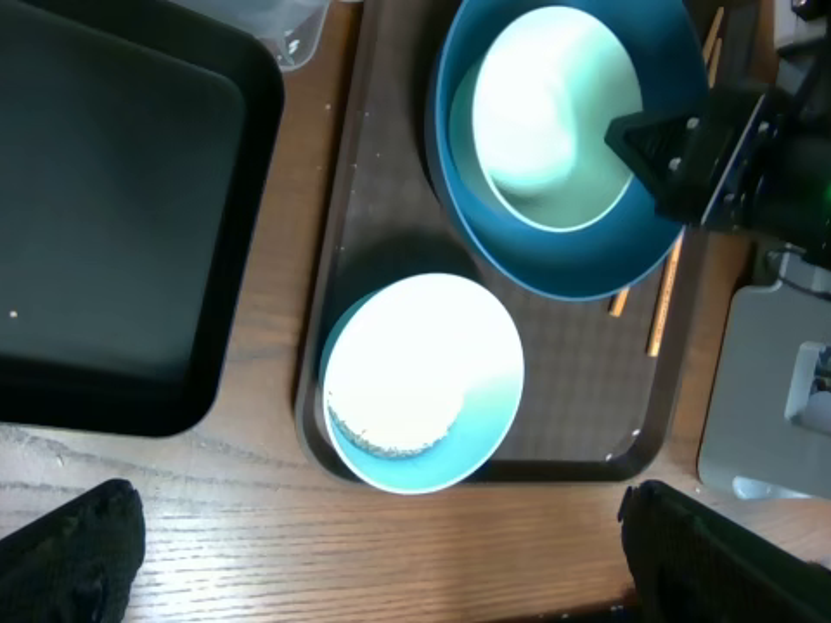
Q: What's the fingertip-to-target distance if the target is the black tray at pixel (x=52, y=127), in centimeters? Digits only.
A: 24.6
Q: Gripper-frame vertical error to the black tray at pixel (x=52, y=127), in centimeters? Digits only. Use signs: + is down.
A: -3.6
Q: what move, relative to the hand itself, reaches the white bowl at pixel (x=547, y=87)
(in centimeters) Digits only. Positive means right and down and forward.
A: [+10.3, -4.5, +30.1]
